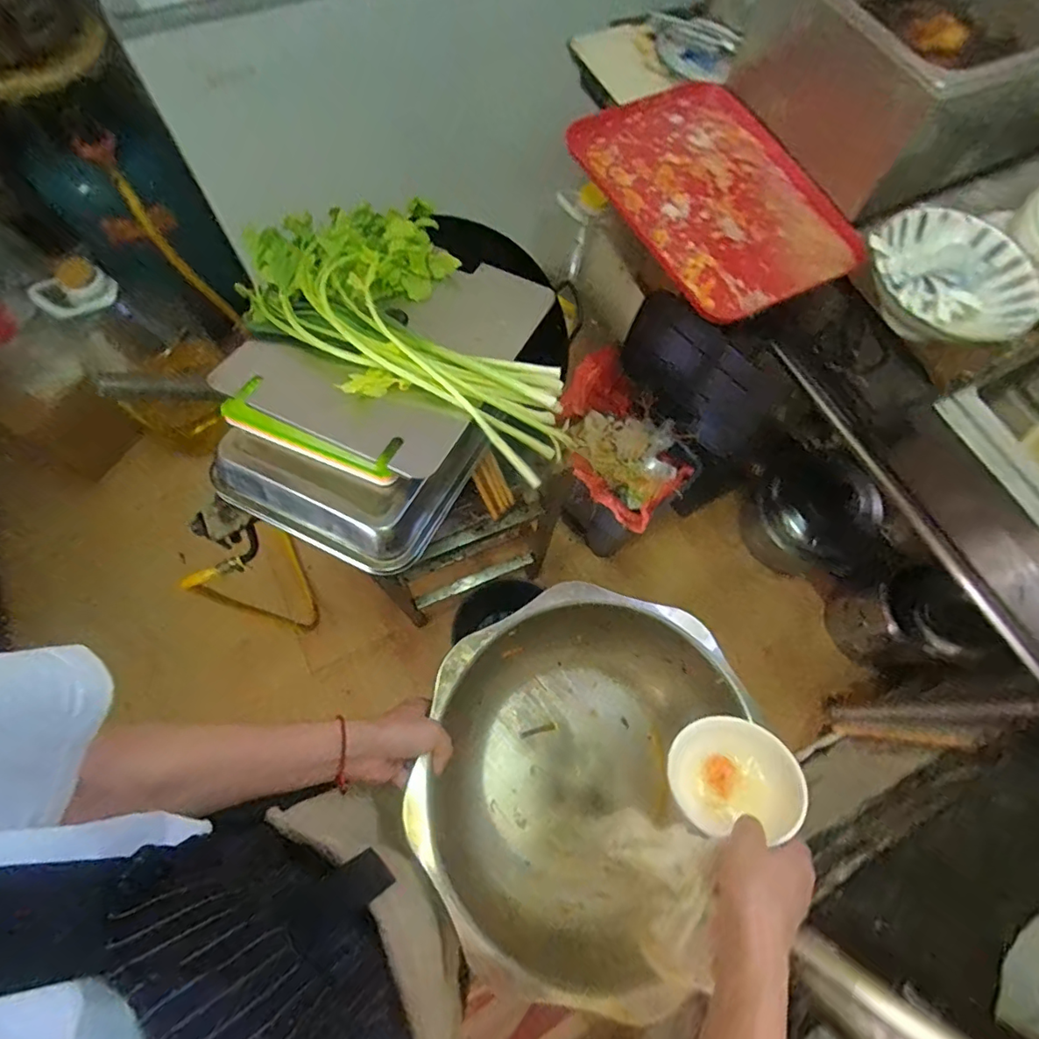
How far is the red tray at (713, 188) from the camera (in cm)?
71.6
